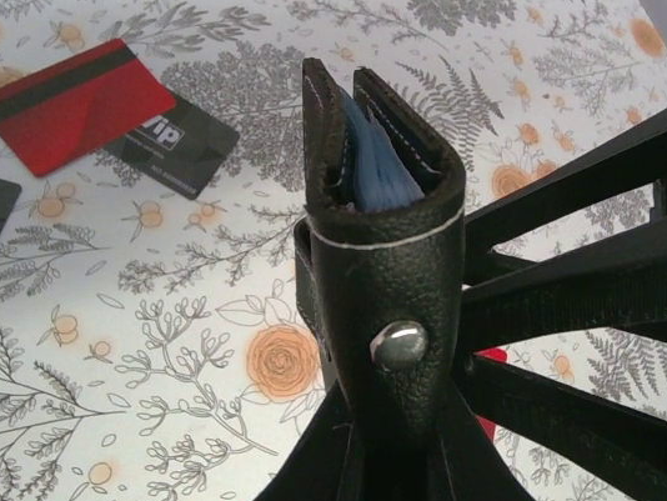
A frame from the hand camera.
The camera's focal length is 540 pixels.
1. The length of the red card at pixel <70, 108> is what, in cm? Reply in plain English.
End to end, the red card at pixel <70, 108> spans about 8.3 cm.
2. Camera distance of the red card at pixel <70, 108>, in cm? Reply in plain English.
The estimated depth of the red card at pixel <70, 108> from the camera is 29.3 cm.
